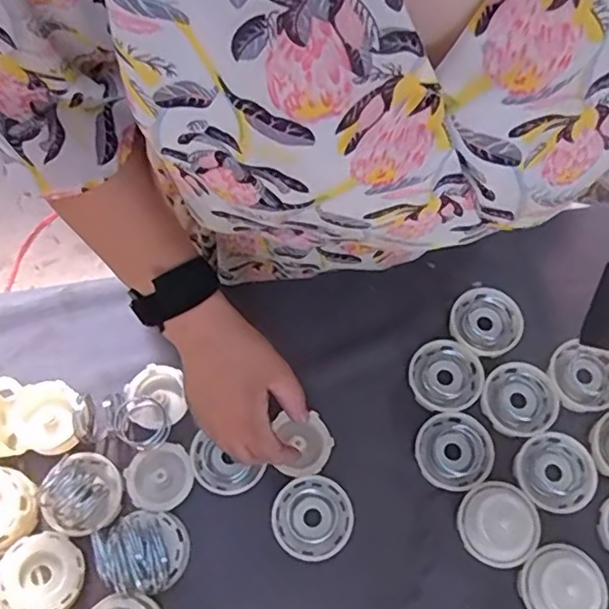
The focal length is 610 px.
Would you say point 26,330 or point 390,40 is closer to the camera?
point 390,40

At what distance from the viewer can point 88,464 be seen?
1.596 ft

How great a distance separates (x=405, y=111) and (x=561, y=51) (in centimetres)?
6.2

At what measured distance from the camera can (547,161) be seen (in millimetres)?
285

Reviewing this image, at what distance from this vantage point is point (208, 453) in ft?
1.62

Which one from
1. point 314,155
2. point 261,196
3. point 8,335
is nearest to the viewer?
point 314,155

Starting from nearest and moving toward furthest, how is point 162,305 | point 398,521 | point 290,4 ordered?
point 290,4 < point 162,305 < point 398,521

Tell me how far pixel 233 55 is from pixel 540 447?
39.8 cm

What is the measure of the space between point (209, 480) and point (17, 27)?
0.35m

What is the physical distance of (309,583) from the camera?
1.504ft

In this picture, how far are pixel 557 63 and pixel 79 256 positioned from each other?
3.332 feet

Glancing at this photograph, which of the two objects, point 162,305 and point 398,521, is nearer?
point 162,305

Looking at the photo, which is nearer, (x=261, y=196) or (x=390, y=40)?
(x=390, y=40)

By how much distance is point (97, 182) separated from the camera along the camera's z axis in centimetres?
35.2

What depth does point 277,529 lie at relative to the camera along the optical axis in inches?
18.64

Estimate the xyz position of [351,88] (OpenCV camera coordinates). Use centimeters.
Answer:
(1.9, -8.6, 24.3)

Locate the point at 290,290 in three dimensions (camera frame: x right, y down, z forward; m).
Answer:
(-0.012, -0.012, 0.542)

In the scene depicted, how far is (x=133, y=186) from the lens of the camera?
0.36 m

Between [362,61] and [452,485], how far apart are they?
357 mm

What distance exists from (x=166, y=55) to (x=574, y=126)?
0.580 ft

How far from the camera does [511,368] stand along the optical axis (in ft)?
1.70

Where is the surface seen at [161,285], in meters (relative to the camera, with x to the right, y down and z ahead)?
(-0.088, -0.012, 0.379)

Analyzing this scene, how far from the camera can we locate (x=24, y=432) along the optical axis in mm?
485
